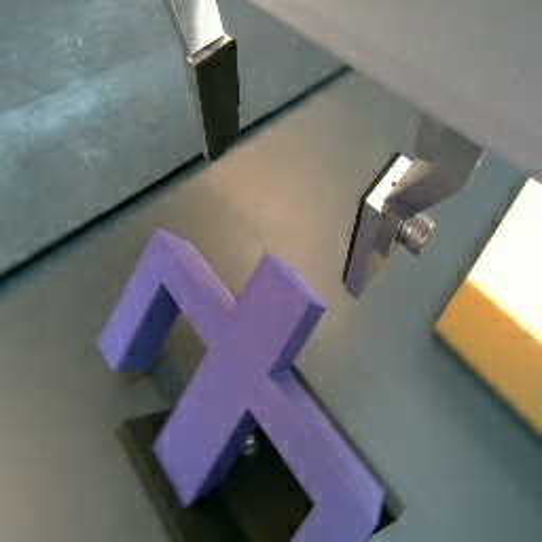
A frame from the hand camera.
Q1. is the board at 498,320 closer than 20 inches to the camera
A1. Yes

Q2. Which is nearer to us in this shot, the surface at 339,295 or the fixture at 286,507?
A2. fixture at 286,507

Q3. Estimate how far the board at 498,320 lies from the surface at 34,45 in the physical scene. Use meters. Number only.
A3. 0.373

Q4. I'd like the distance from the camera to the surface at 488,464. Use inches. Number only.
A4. 8.4

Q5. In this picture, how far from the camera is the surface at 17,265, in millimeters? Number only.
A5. 261

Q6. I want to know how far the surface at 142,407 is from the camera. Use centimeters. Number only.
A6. 21.7

